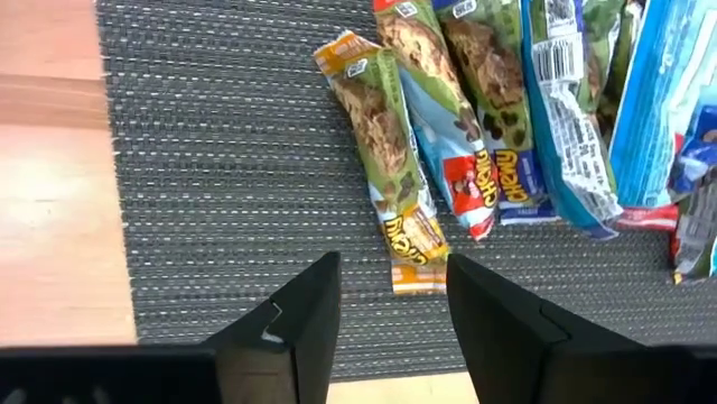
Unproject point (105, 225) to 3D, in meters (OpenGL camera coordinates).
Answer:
(-0.129, -0.010, -0.181)

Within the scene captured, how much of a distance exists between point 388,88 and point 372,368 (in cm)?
17.3

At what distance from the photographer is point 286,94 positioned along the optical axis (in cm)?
17.9

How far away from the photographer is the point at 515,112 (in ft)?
0.568

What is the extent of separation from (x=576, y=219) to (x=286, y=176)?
145mm

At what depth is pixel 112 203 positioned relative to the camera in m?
0.179

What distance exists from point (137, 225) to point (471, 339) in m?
0.172

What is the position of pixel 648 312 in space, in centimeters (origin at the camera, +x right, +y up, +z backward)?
(20.9, -7.8, -26.2)

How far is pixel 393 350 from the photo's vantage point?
232mm

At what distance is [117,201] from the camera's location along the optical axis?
179 mm

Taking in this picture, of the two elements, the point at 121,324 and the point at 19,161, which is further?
the point at 121,324

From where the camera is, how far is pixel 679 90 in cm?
16.9

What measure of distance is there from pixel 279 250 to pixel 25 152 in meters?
0.126

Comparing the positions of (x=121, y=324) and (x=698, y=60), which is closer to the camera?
(x=698, y=60)

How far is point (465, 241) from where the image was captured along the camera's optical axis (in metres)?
0.219

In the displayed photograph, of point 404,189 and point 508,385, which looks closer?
point 508,385

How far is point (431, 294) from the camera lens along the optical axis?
0.738ft

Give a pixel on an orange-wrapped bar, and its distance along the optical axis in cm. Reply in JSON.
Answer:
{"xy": [382, 152], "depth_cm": 16.6}
